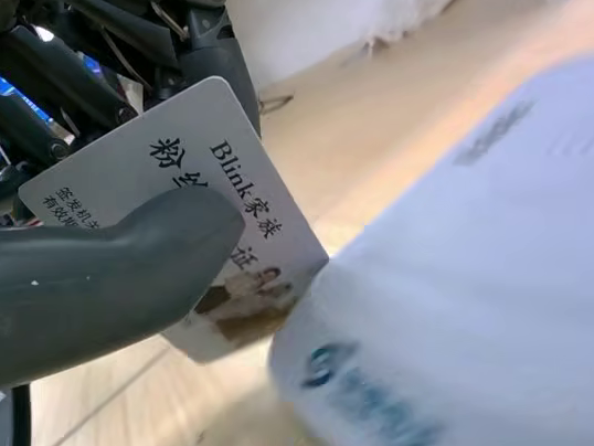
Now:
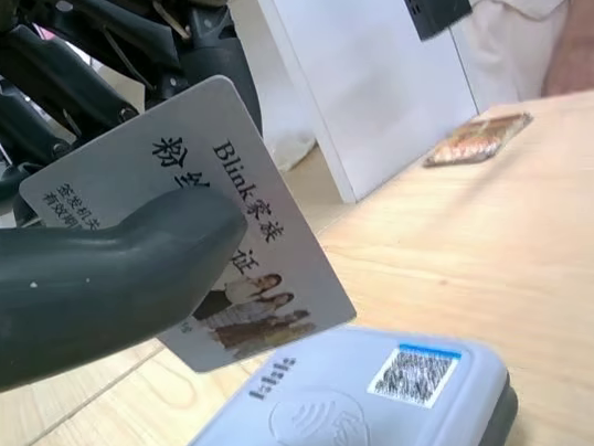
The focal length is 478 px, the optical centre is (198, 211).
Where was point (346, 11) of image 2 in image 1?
out of view
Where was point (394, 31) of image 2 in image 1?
out of view
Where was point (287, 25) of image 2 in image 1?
out of view
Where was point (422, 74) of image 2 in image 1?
out of view
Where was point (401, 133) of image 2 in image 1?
out of view
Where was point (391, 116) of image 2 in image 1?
out of view
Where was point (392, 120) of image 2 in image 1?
out of view
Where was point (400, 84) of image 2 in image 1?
out of view
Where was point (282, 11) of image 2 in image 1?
out of view
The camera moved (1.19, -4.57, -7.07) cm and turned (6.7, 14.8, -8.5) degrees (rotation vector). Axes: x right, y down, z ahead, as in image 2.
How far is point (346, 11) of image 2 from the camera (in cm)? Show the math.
In image 1: out of view, so can't triangulate
Estimated depth ≈ 38.1 cm
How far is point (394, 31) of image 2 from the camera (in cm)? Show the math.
In image 1: out of view, so can't triangulate
Estimated depth ≈ 40.5 cm
